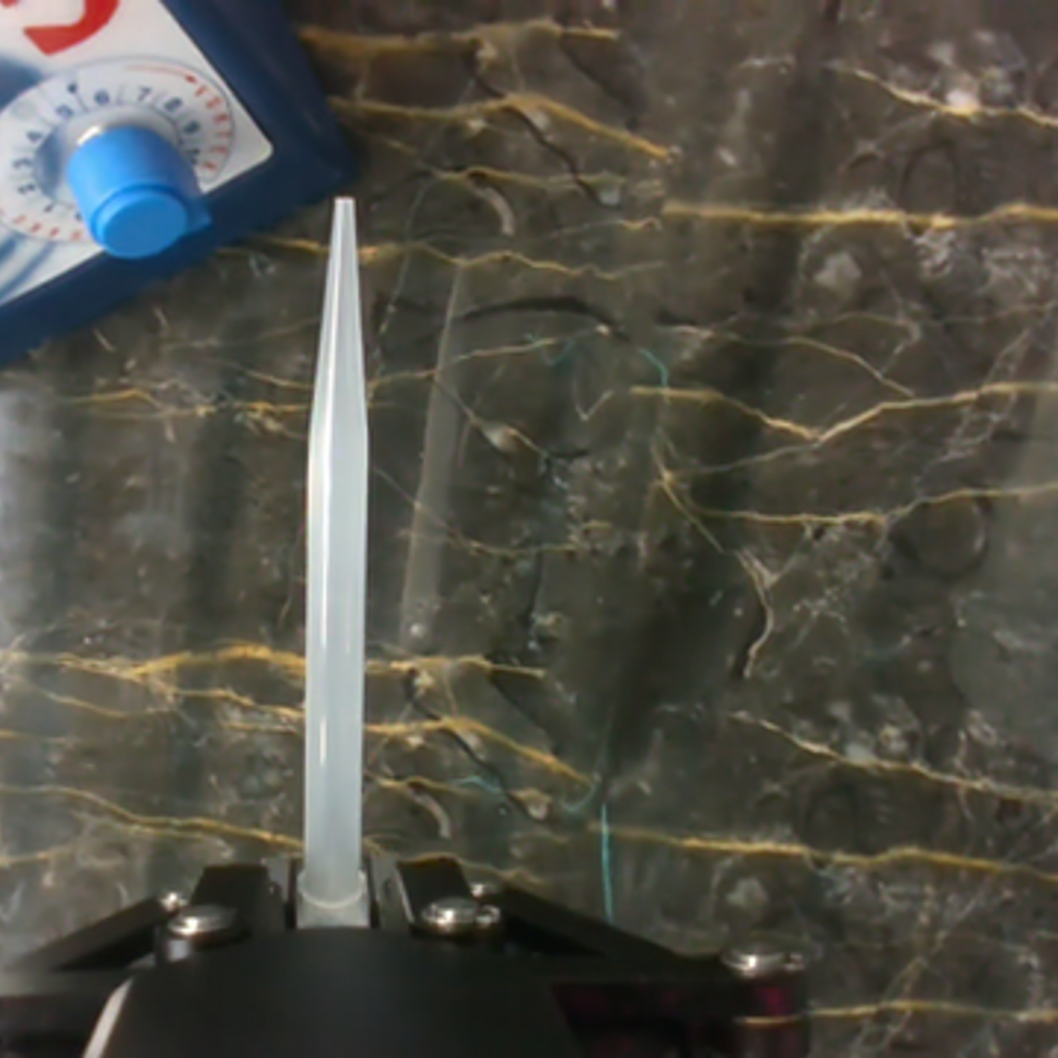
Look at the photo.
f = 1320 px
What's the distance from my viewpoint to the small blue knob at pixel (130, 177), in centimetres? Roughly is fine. ~24 centimetres
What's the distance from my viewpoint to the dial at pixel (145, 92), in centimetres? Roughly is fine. ~24 centimetres
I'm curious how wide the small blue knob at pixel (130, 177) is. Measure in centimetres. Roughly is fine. ~2 centimetres
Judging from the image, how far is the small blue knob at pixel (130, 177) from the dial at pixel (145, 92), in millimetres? ~15 millimetres
